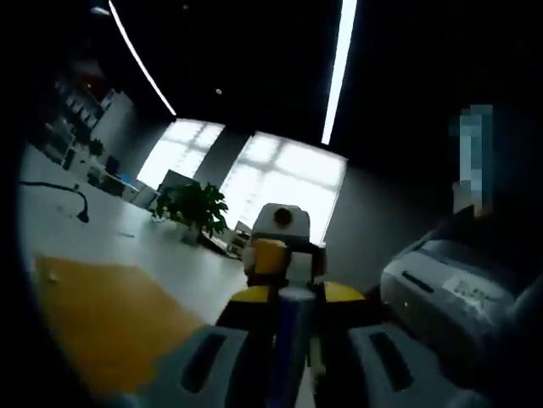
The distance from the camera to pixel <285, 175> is 301cm.
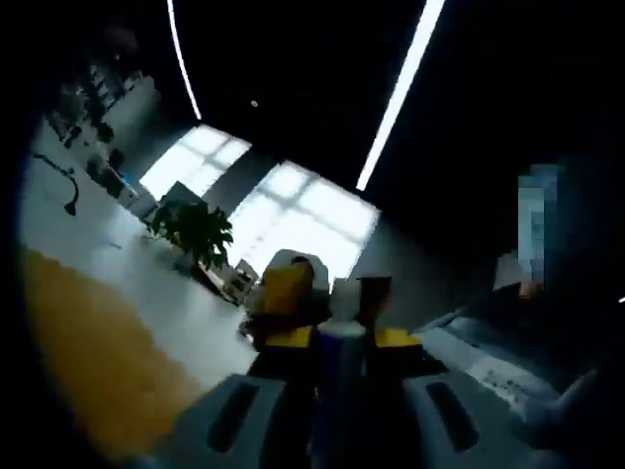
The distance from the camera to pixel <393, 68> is 165cm.
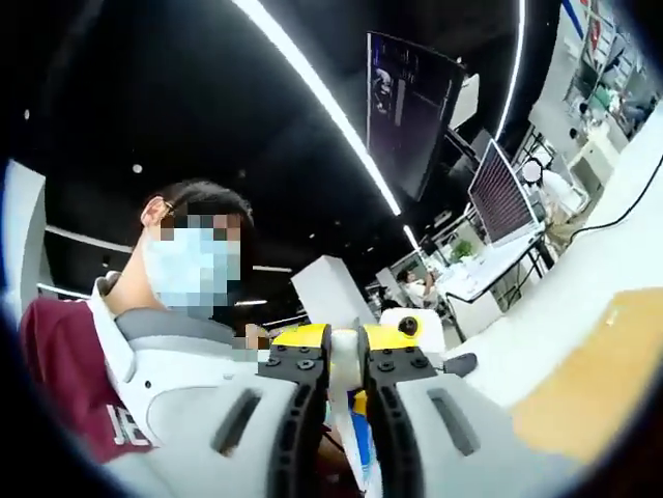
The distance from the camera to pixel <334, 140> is 266cm.
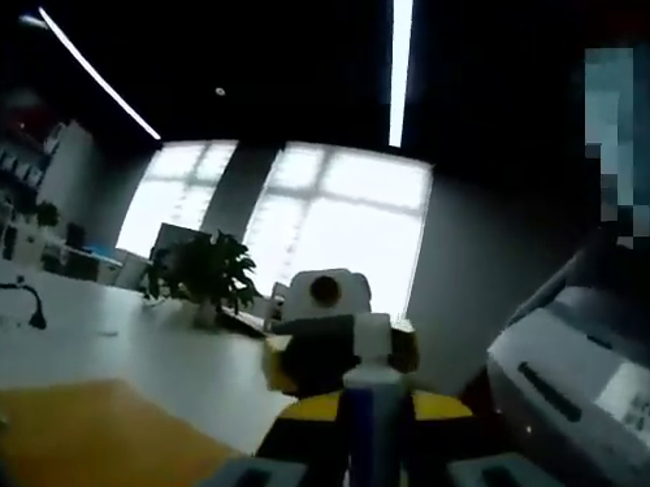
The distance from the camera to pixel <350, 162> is 317cm.
